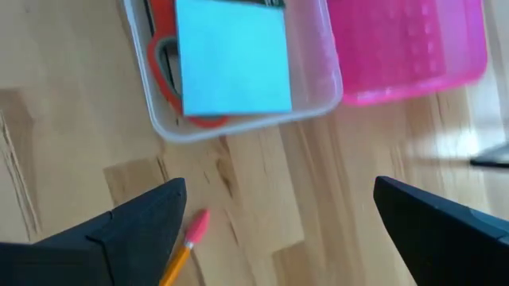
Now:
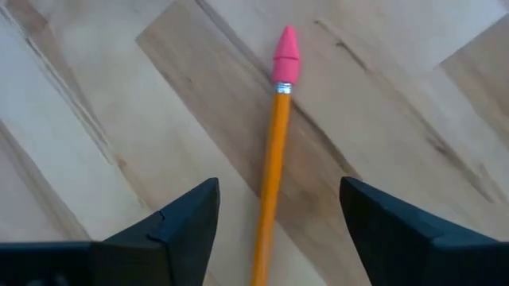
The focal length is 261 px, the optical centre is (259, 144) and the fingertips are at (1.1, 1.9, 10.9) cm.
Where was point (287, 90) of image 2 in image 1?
[191, 246]
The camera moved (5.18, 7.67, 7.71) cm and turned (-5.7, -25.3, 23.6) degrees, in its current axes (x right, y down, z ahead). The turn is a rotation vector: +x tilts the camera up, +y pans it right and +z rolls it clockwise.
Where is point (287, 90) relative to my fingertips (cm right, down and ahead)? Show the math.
In image 1: (191, 246)
Lens distortion: small
Without the rotation = (191, 246) rotated by (5.7, 25.3, -23.6) degrees = (346, 213)
Shift in y = 213 - 90 = 123 px
Pixels from centre = 213 - 144 = 69 px
Depth = (focal length * move down - pixels from centre * move ahead) / shift = (261 * 7.67 - 69 * 7.71) / 123 = (2001.87 - 531.99) / 123 = 1469.88 / 123 = 12.0 cm
Right of the camera = (x - centre x) * depth / focal length = (287 - 259) * 12.0 / 261 = 1.3 cm
Down from the camera = (y - centre y) * depth / focal length = (90 - 144) * 12.0 / 261 = -2.5 cm
Offset = (right, down, depth) - fingertips = (1.3, -2.5, 12.0) - (1.1, 1.9, 10.9) = (0.2, -4.4, 1.1) cm
Would closing now pinch that exact spot? no
